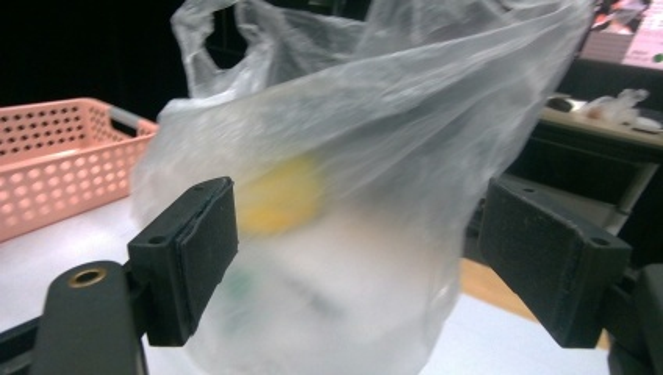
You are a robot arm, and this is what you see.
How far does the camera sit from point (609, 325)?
6.7 centimeters
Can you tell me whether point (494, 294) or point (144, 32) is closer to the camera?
point (494, 294)
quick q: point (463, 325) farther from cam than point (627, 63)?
no
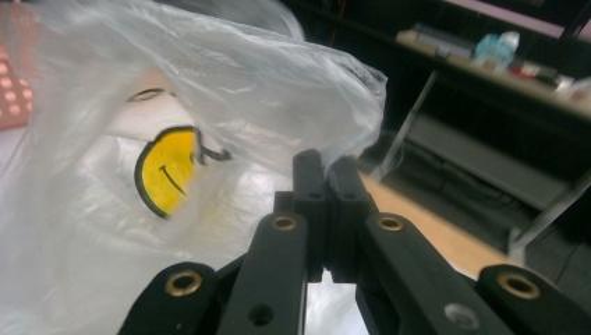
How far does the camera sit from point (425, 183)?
173.6 centimeters
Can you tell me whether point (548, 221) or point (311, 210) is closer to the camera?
point (311, 210)
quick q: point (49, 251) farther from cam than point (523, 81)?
no
